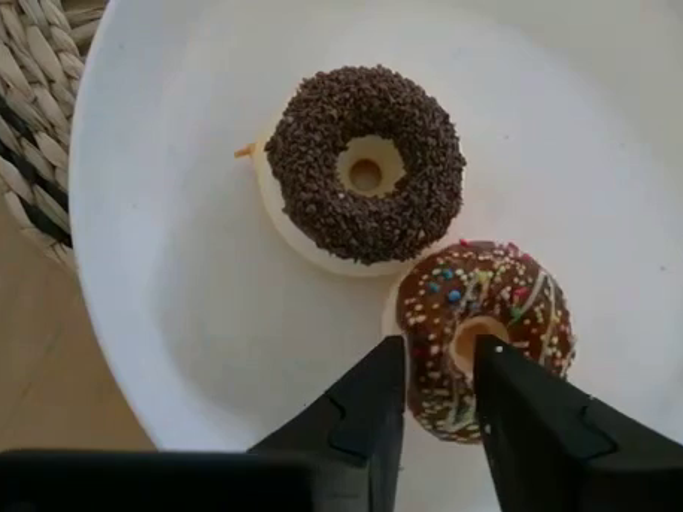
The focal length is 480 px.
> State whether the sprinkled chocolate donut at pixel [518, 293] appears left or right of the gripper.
right
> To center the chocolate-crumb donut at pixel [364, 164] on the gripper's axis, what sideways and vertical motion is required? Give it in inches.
left 0.6 inches; up 1.6 inches
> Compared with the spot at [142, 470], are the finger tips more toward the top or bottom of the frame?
top
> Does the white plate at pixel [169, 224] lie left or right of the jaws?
left
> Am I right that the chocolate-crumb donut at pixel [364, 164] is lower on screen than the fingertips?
no
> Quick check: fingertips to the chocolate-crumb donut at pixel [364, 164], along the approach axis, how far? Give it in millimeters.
16 millimeters
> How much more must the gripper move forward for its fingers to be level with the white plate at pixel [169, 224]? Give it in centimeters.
1.0 centimeters
